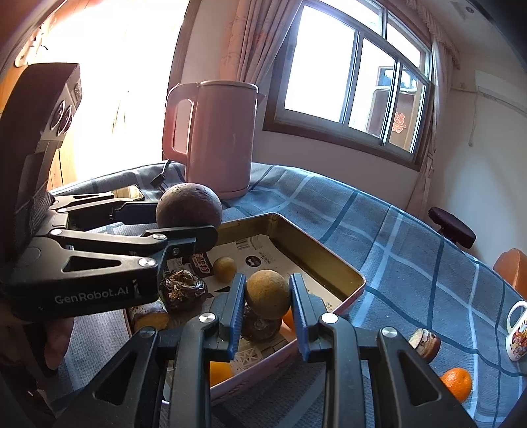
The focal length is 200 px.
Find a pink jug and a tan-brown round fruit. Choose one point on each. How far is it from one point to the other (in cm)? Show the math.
Pink jug: pixel (216, 159), depth ≈ 35.4 cm
Tan-brown round fruit: pixel (267, 293), depth ≈ 10.0 cm
Gap in the image plane ≈ 18.4 cm
Depth gap = 35.4 − 10.0 = 25.4 cm
Straight-line distance = √(gap in the image plane² + depth gap²) = √(18.4² + 25.4²) = 31.4 cm
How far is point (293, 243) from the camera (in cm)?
25.0
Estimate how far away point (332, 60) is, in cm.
97.6
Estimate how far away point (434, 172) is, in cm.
166.8
